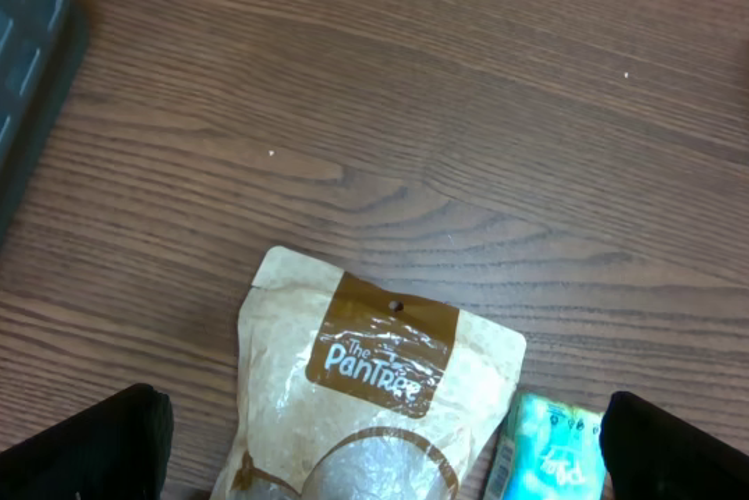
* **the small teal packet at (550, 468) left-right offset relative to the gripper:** right 3 inches
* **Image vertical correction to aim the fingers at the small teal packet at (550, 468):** down
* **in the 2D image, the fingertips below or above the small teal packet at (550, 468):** above
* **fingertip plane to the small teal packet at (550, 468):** 3 inches
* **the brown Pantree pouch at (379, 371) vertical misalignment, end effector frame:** down 3 inches
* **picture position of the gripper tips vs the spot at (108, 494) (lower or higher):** higher
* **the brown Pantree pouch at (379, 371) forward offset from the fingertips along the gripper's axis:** 4 inches
